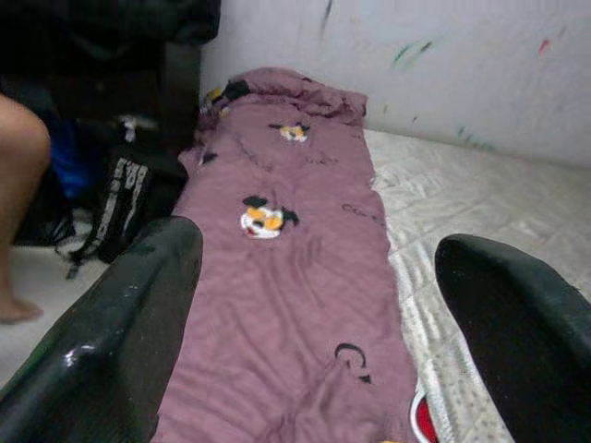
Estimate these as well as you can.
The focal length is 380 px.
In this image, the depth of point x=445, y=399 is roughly 20.1in.
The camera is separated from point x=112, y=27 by 33.4in.
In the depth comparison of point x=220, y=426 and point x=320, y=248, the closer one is point x=220, y=426.
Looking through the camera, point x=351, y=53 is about 49.3in away.
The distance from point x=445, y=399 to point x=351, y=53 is 43.1in.
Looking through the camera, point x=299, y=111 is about 49.0in away.
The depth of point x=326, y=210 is 31.5in.
